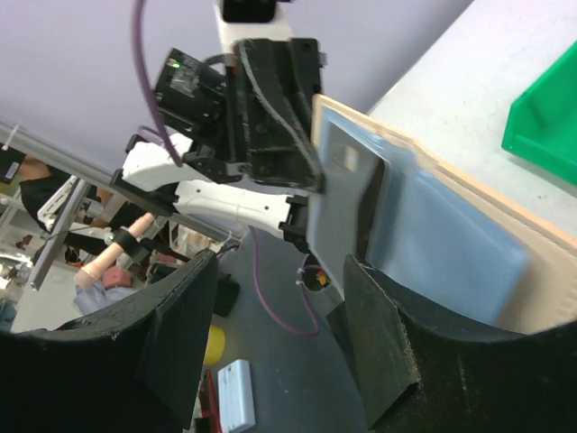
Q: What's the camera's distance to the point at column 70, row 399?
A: ~5 centimeters
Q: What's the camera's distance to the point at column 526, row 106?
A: ~46 centimeters
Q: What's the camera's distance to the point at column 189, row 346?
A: ~11 centimeters
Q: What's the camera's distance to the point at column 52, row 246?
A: ~83 centimeters
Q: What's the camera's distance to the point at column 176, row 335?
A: ~9 centimeters
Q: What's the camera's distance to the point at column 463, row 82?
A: ~64 centimeters
